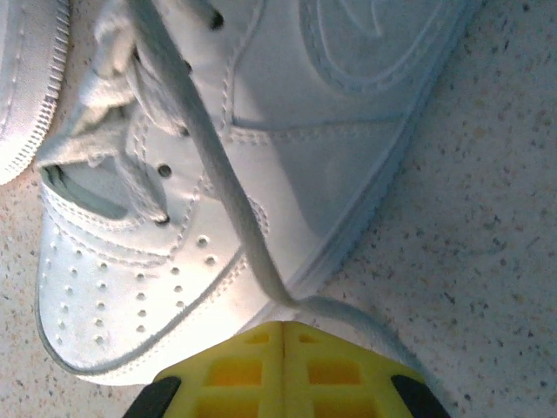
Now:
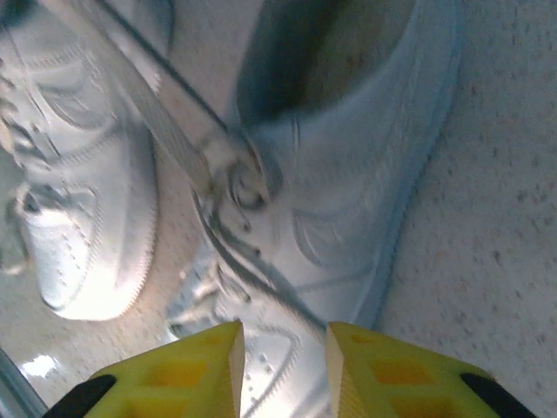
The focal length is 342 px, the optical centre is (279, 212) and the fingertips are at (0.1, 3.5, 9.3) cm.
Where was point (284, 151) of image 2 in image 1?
out of view
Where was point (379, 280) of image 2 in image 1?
[396, 153]
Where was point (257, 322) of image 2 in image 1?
[198, 177]
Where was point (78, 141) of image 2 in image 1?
out of view
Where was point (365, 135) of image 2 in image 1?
out of view
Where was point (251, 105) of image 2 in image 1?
out of view
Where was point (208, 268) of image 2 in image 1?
[114, 52]
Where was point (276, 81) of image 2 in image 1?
out of view
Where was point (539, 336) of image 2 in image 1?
out of view
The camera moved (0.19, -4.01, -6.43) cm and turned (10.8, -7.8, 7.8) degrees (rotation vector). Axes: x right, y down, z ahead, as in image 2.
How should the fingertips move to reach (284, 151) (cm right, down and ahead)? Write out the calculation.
Match in image 1: out of view, so can't triangulate
Estimated depth ≈ 11.4 cm
Right of the camera = (x − centre x) × depth ÷ focal length = (284 − 279) × 11.4 ÷ 342 = 0.2 cm
Down from the camera = (y − centre y) × depth ÷ focal length = (151 − 212) × 11.4 ÷ 342 = -2.0 cm
Offset = (right, down, depth) − fingertips = (0.2, -2.0, 11.4) − (0.1, 3.5, 9.3) = (0.1, -5.5, 2.1) cm
Would the fingertips close on that exact spot? no
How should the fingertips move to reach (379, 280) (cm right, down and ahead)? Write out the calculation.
Match in image 1: (396, 153)
Lens distortion: small
With the camera's turn undone = (396, 153) rotated by (-10.8, 7.8, -7.8) degrees = (443, 197)
Disparity in y = 197 − 280 = -83 px
Pixels from centre = 197 − 212 = -15 px
Depth = (focal length × move down − pixels from centre × move ahead) ÷ disparity = (342 × (-4.01) − (-15) × (-6.43)) ÷ (-83) = (-1371.42 − 96.45) ÷ (-83) = -1467.87 ÷ (-83) = 17.7 cm
Right of the camera = (x − centre x) × depth ÷ focal length = (379 − 279) × 17.7 ÷ 342 = 5.2 cm
Down from the camera = (y − centre y) × depth ÷ focal length = (280 − 212) × 17.7 ÷ 342 = 3.5 cm
Offset = (right, down, depth) − fingertips = (5.2, 3.5, 17.7) − (0.1, 3.5, 9.3) = (5.1, 0.0, 8.4) cm
Would the fingertips close on that exact spot? no
